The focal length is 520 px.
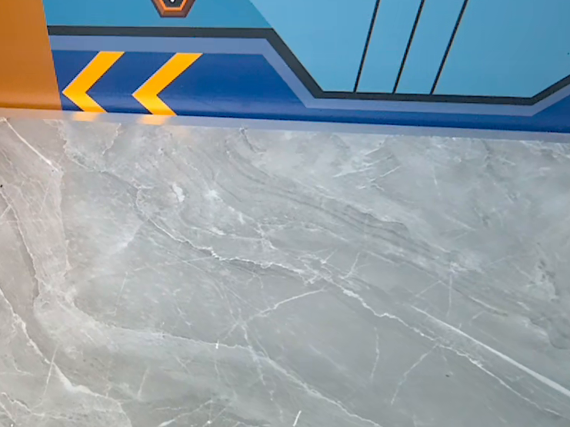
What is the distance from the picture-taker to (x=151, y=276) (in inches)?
16.18

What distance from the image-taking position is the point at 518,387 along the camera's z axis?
0.398m

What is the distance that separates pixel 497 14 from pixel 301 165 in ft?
0.677

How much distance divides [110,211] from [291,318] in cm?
18.5

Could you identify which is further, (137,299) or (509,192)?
(509,192)

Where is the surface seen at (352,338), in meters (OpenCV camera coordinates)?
(0.044, 0.086, 0.403)

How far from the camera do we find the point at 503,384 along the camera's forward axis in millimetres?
398

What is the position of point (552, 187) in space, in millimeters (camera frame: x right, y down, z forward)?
(217, -18, 545)

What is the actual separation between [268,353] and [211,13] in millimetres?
320

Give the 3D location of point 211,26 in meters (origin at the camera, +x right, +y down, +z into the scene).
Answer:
(-0.078, -0.176, 0.534)

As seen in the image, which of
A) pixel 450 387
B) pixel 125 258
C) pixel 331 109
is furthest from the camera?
pixel 331 109

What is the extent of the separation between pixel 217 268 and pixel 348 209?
0.134 m

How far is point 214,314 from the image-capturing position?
397 mm

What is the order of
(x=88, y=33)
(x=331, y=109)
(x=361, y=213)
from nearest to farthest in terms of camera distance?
(x=361, y=213) → (x=88, y=33) → (x=331, y=109)

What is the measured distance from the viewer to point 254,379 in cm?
36.5

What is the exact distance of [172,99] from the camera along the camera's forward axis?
1.915ft

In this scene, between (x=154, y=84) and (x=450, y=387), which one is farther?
(x=154, y=84)

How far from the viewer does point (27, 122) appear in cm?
52.5

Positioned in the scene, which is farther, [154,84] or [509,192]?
[154,84]

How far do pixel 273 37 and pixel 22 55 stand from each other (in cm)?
27.2

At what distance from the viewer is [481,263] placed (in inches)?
18.52

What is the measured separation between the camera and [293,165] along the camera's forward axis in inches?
20.72

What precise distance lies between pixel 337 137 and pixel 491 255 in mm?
173
